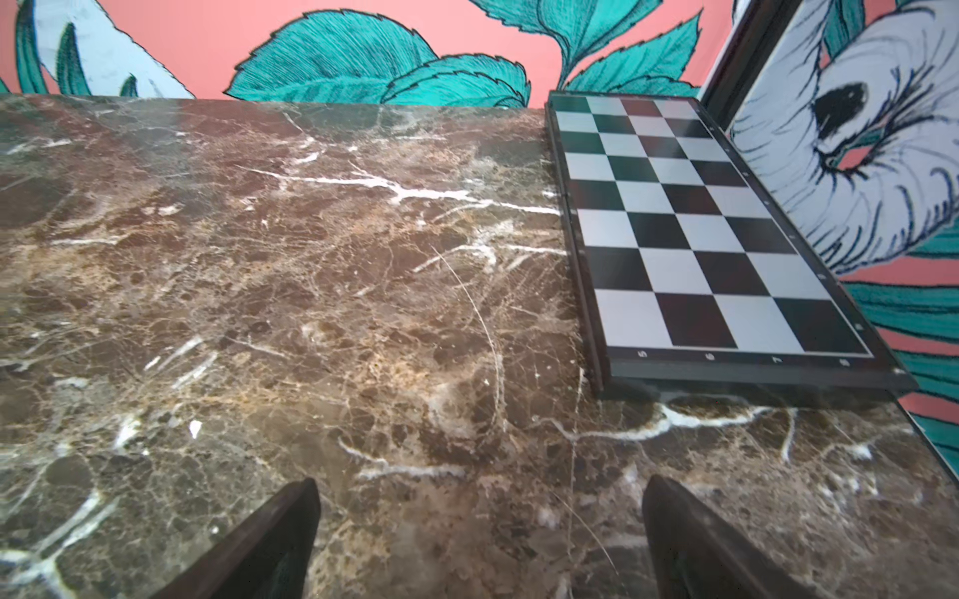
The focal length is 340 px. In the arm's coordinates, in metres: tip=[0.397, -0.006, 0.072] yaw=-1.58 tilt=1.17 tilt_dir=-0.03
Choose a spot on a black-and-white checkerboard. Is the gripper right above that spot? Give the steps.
Black-and-white checkerboard: at (714, 290)
Where the gripper would land: (469, 537)
Error right in the image ~ 0.129 m
Error up in the image ~ 0.103 m
Image right, in the arm's axes = (cos(yaw), sin(yaw)) = (cos(-1.58), sin(-1.58)) = (-0.009, -1.000)
Image up, in the arm's axes = (-sin(yaw), cos(yaw)) = (1.000, -0.009)
Move = error right * image right + error up * image up = 0.129 * (-0.009, -1.000) + 0.103 * (1.000, -0.009) = (0.102, -0.130) m
Goal = tip + move = (0.397, -0.006) + (0.102, -0.130) = (0.499, -0.136) m
Length of the move = sqrt(0.102**2 + (-0.130)**2) = 0.165 m
Lined up (within 0.02 m)? 0.165 >= 0.02, so no
